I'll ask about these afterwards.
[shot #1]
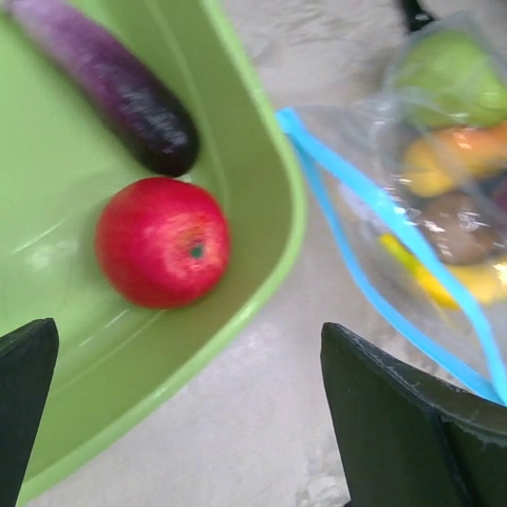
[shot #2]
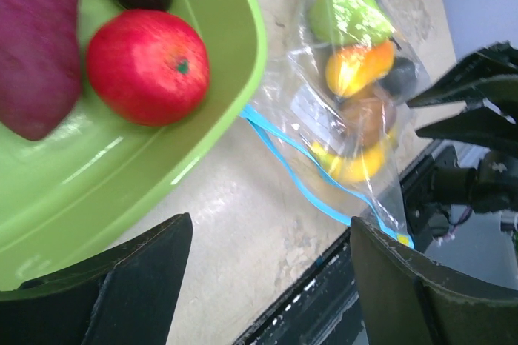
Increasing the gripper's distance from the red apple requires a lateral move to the right.
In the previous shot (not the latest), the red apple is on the left.
